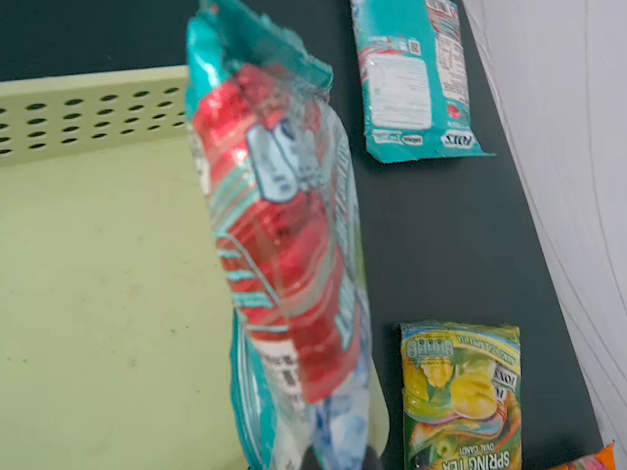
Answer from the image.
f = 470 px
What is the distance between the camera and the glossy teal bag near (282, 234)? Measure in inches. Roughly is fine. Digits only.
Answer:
3
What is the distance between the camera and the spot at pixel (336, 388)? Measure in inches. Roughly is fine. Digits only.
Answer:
3
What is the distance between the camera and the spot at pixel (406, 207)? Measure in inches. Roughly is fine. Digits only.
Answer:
16
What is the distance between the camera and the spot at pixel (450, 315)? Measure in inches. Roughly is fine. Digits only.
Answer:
17
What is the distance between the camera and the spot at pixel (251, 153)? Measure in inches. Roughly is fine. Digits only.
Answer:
3
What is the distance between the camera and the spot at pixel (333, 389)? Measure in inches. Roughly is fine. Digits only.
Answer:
3
